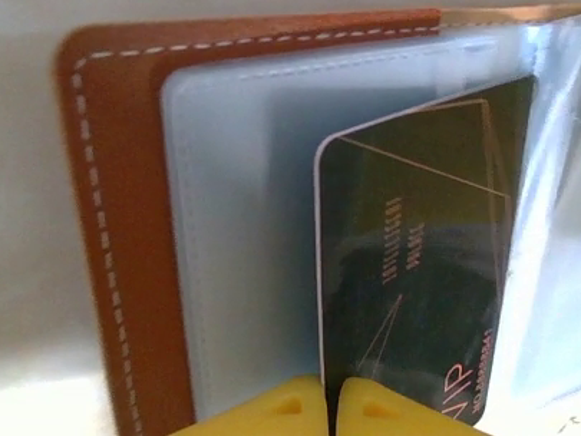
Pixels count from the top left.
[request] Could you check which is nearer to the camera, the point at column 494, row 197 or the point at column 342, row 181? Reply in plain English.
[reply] Of the point at column 494, row 197 and the point at column 342, row 181, the camera is closer to the point at column 342, row 181.
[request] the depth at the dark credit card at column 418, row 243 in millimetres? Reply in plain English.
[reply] The distance between the lens and the dark credit card at column 418, row 243 is 92 mm.
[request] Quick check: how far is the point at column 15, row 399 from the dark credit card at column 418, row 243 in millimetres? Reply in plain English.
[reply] From the point at column 15, row 399 to the dark credit card at column 418, row 243 it is 71 mm.
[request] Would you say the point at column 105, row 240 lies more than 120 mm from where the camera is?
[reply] No
